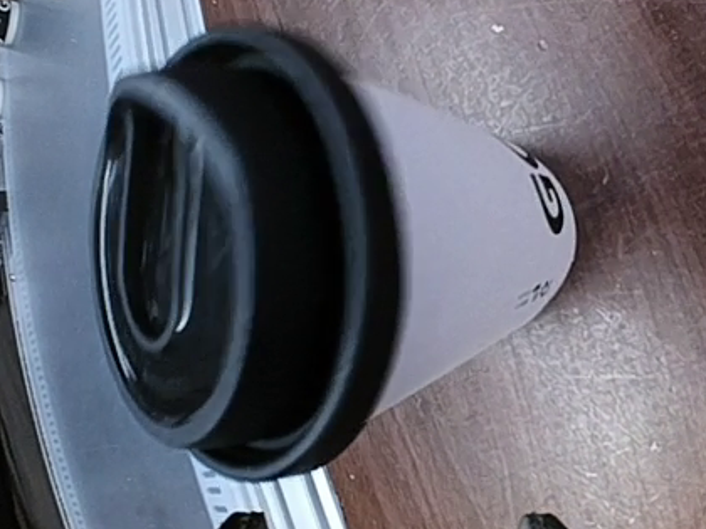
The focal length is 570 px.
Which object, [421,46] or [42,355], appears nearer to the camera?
[421,46]

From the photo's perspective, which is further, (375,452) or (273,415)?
(375,452)

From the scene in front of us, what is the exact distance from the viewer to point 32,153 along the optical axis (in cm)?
56.6

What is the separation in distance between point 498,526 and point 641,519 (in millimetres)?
57

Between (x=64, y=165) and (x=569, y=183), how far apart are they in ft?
1.518

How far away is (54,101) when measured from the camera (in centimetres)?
50.3

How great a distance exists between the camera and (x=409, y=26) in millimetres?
208

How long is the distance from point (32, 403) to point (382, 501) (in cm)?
61.3

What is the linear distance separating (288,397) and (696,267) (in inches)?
4.97

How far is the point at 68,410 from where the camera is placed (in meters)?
0.535

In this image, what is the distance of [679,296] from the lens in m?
0.149

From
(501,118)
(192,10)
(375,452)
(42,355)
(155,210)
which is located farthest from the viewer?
(42,355)

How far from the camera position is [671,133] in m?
0.146

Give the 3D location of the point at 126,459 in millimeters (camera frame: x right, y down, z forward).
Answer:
(-188, 162, 430)

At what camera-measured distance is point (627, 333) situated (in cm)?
16.1

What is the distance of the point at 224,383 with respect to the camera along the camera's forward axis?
0.080 meters

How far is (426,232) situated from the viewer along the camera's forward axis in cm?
9.4

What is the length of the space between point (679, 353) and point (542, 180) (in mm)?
67

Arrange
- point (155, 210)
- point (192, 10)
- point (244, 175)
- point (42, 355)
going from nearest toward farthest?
point (244, 175)
point (155, 210)
point (192, 10)
point (42, 355)

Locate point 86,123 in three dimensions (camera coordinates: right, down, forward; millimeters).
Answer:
(-225, -116, 435)

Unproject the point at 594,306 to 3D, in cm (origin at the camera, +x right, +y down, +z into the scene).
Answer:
(7.6, 1.4, 16.9)

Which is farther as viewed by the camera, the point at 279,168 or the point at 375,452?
the point at 375,452

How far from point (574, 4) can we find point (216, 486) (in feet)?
1.049
